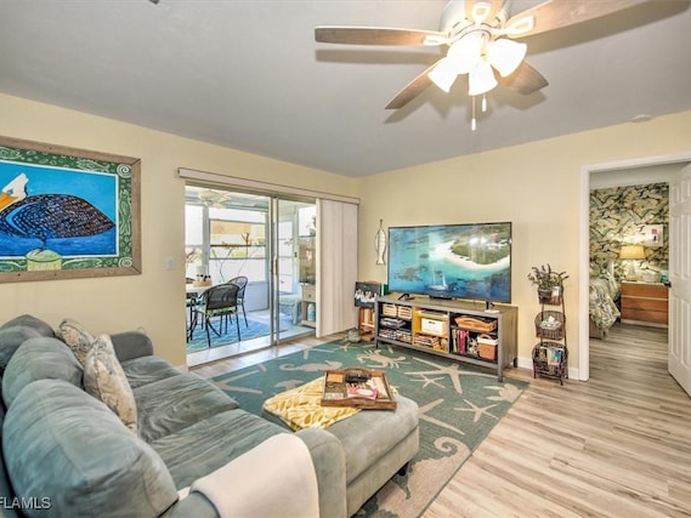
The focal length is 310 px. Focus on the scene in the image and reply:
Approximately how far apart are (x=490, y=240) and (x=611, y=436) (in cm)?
193

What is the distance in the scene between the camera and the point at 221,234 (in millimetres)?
5322

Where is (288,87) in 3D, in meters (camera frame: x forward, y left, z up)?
(2.28, 0.41, 1.24)

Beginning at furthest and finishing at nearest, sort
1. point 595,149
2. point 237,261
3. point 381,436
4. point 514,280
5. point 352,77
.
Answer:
point 237,261
point 514,280
point 595,149
point 352,77
point 381,436

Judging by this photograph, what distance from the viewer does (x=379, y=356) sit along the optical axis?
12.7ft

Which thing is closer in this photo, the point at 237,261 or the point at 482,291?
the point at 482,291

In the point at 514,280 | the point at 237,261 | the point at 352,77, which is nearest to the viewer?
the point at 352,77

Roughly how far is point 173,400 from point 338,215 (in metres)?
3.46

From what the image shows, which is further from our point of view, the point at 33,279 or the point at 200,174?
the point at 200,174

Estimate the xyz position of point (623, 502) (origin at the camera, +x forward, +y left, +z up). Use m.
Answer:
(1.61, -1.47, -1.29)

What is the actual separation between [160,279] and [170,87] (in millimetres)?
1840

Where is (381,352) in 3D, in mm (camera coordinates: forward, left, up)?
(4009, -476, -1198)

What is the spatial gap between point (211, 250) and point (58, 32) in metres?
3.72

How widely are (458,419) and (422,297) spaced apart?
70.8 inches

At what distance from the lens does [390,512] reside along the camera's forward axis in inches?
62.4

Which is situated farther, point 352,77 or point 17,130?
point 17,130

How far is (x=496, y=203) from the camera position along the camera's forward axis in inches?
144

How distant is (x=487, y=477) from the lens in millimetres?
1811

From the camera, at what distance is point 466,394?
9.19ft

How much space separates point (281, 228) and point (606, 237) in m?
6.12

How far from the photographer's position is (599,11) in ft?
3.68

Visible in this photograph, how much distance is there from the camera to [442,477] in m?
1.81

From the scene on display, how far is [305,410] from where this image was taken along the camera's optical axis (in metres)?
1.72
